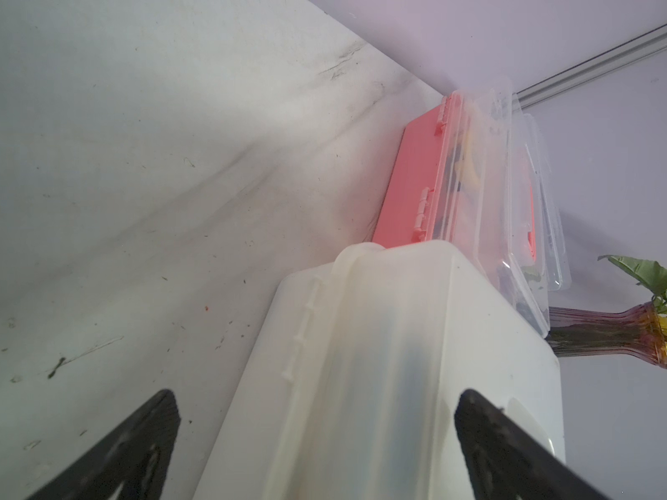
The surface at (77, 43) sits 14 cm from the camera.
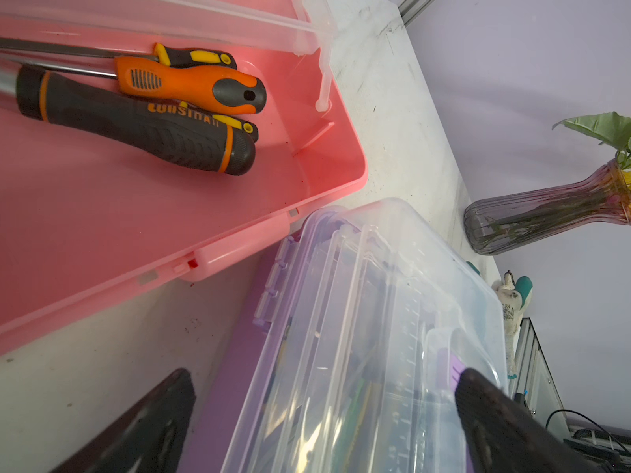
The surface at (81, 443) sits 14 cm from the camera.
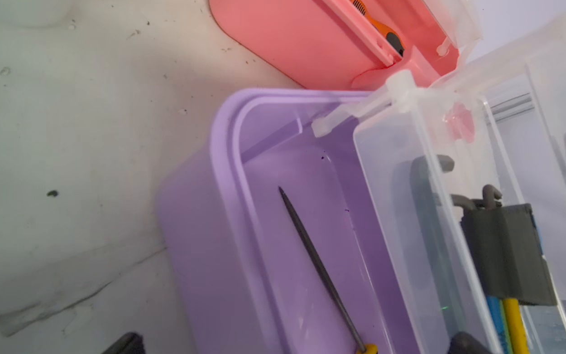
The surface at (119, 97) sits 15 cm from the camera.
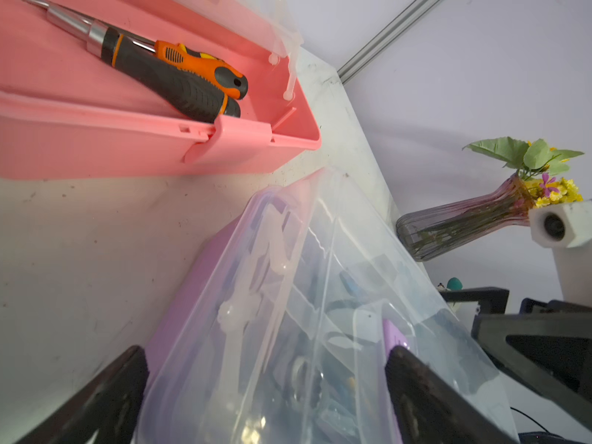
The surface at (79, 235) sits 14 cm from the camera.
